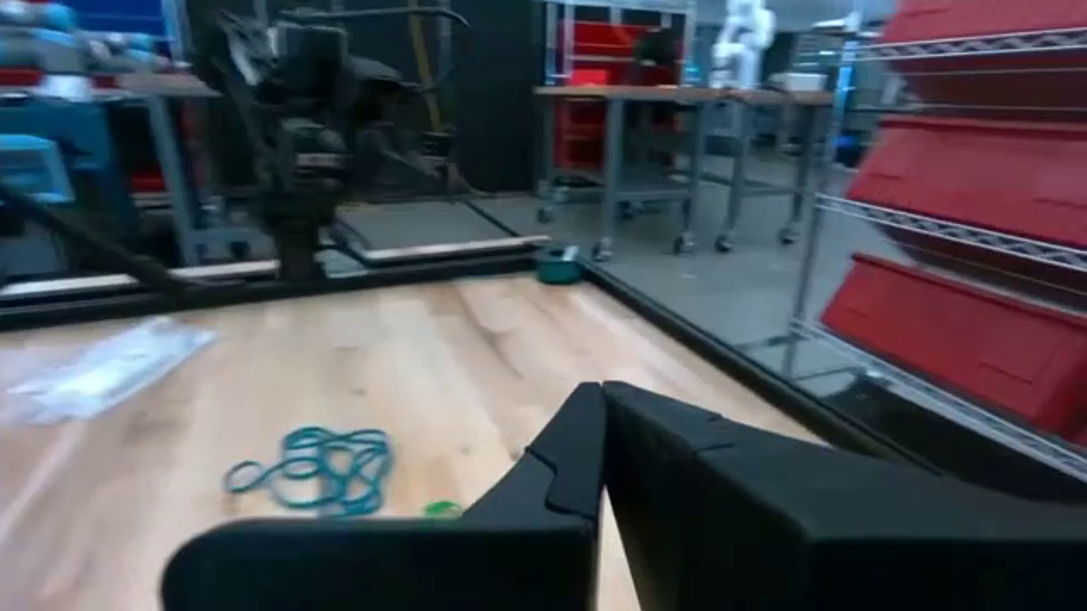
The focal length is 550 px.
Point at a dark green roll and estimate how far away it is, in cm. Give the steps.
Position in the image: (556, 260)
Edge pixels: (537, 265), (580, 265)
Size in pixels = 580 - 537 = 43 px
True size ≈ 5.7 cm
Distance from the camera = focal length × true size / size in pixels = 550 × 5.7 / 43 = 72.9 cm
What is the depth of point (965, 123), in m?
1.117
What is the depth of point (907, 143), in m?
1.212
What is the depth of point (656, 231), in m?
3.857
